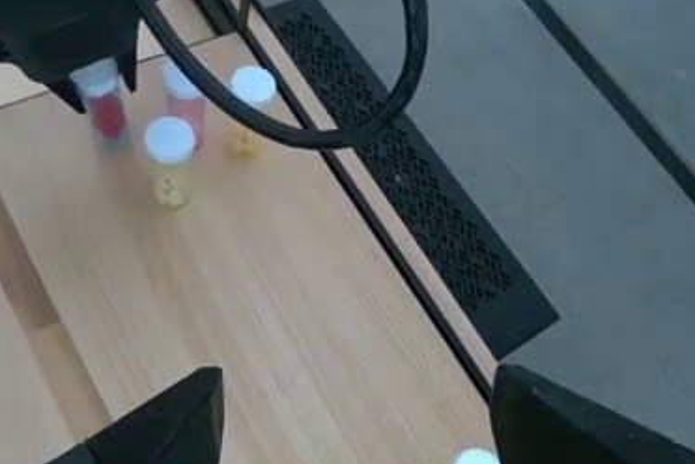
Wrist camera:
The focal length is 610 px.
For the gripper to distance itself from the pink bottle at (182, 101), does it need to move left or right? right
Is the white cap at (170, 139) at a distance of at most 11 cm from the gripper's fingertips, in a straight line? no
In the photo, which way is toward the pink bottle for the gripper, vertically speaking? up
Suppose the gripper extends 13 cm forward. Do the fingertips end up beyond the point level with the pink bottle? no
